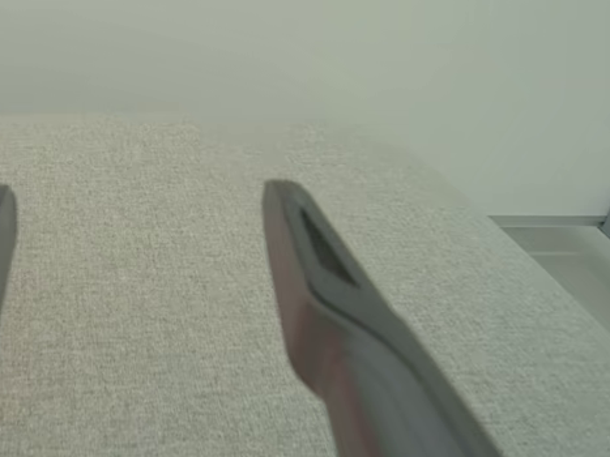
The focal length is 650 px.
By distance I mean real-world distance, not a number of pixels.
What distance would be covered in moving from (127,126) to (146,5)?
0.300 m

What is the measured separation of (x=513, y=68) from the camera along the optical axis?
880 mm

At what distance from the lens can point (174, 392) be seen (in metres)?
0.260

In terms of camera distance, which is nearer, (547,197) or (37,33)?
(37,33)

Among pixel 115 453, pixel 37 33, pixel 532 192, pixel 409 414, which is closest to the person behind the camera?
pixel 409 414

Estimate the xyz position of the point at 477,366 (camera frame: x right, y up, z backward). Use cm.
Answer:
(7.1, -5.9, -32.2)

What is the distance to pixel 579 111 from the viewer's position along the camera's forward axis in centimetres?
95.0

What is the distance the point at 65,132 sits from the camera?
41.6 cm

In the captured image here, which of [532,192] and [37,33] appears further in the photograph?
[532,192]

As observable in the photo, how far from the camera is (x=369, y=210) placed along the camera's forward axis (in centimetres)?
41.4

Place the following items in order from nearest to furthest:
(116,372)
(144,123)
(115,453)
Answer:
1. (115,453)
2. (116,372)
3. (144,123)

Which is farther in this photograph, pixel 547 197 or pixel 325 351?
pixel 547 197

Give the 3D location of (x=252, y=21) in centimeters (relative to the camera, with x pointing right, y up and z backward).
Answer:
(-5.5, 23.6, -73.6)

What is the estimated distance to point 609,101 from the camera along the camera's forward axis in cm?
95.4

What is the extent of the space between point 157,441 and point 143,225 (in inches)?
5.22

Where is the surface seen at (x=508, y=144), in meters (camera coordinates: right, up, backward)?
(0.259, 0.115, -0.951)

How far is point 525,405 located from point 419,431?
25.4cm

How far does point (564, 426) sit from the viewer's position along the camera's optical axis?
307 mm

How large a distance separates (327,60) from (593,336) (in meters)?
0.509

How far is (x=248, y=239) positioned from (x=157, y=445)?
0.455 ft

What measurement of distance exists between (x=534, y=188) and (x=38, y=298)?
85.1 cm

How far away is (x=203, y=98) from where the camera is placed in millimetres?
773

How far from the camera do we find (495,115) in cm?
91.5
